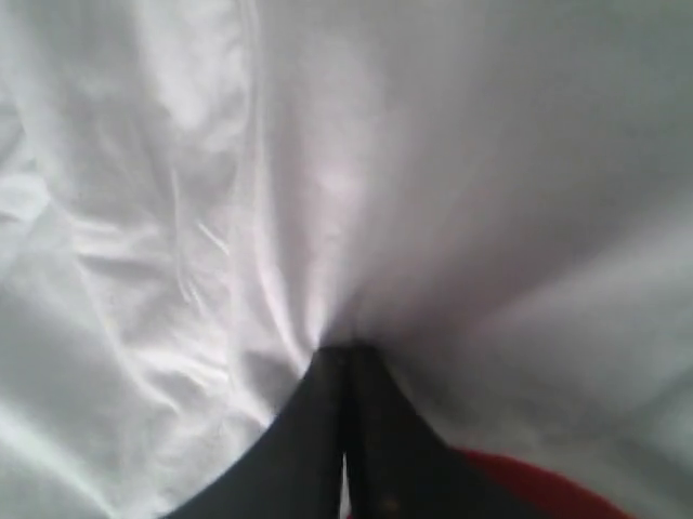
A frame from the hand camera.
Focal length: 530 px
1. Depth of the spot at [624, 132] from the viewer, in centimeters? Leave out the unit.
8.9
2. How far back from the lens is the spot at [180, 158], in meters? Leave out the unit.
0.119
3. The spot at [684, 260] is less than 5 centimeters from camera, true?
No
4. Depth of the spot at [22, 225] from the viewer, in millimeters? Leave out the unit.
147
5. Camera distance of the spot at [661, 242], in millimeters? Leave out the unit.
94
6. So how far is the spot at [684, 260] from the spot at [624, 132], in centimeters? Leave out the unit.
2.5
